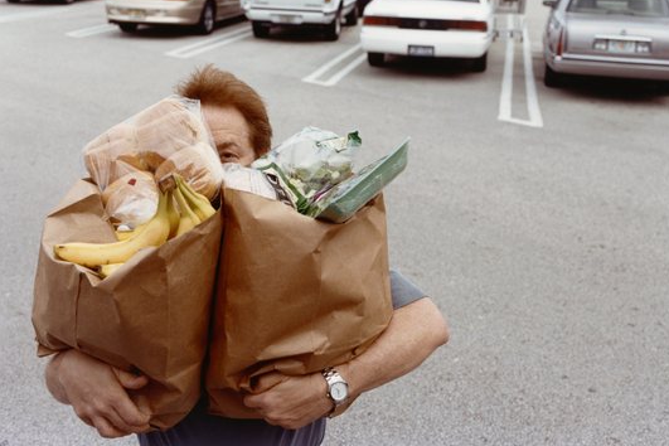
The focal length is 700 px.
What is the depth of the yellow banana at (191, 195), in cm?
119.9
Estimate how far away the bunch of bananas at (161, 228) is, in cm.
121.7
